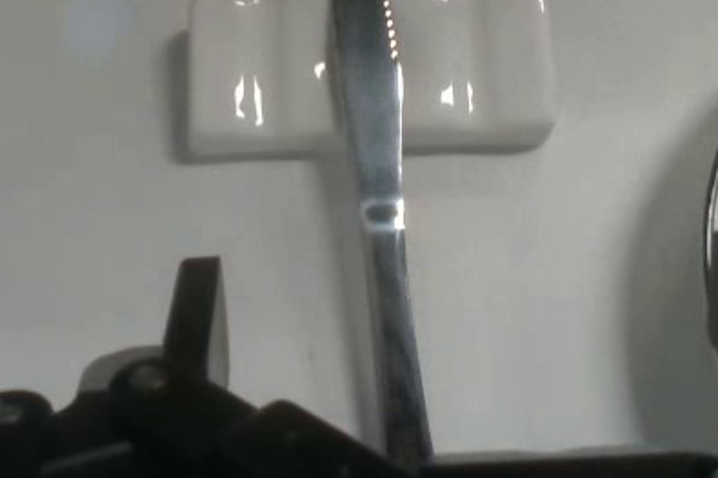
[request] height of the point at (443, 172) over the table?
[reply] roughly 0 centimeters
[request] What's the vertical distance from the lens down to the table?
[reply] roughly 30 centimeters
